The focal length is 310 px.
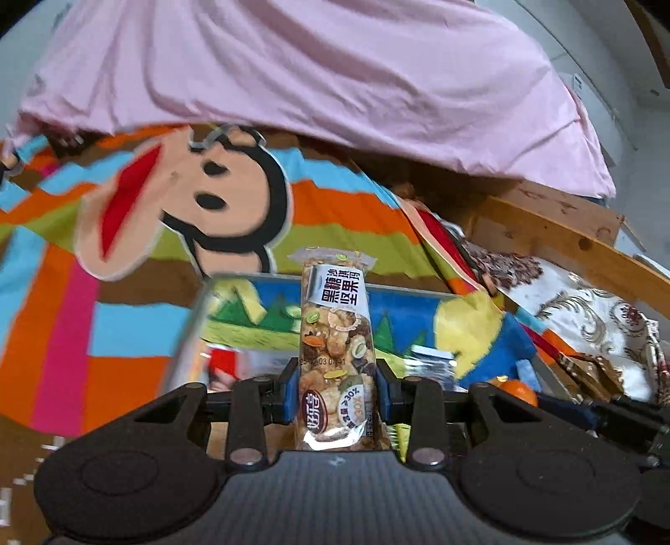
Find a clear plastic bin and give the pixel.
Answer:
(197,310)

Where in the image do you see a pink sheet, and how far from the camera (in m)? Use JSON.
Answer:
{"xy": [335, 76], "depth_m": 0.523}

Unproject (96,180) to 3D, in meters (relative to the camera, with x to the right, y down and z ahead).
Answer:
(-0.325, -0.149, 0.305)

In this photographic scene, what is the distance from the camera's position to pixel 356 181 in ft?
1.746

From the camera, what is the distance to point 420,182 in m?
0.855

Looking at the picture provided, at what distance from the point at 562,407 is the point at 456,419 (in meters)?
0.123

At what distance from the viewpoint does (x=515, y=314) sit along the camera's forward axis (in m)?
0.421

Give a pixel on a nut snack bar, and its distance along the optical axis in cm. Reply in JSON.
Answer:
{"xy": [335, 336], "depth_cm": 14.6}

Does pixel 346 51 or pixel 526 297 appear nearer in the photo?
pixel 526 297

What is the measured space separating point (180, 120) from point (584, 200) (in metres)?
0.807

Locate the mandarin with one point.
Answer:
[517,388]

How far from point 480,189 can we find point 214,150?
0.616m

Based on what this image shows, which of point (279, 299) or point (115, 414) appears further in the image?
point (279, 299)

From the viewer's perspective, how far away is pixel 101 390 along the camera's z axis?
0.170 meters

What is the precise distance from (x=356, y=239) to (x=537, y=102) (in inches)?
24.82

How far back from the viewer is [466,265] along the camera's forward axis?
0.489 meters

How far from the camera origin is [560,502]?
0.120ft

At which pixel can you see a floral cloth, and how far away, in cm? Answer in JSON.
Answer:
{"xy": [586, 310], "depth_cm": 37.2}

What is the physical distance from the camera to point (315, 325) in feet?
0.489

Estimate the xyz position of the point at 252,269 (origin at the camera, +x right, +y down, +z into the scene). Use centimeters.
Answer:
(-10.4, -2.6, 36.5)

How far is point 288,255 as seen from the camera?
39.2 centimetres

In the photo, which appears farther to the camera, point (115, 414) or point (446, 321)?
point (446, 321)

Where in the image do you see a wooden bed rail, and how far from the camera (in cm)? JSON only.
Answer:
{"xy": [586, 247], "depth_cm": 43.5}
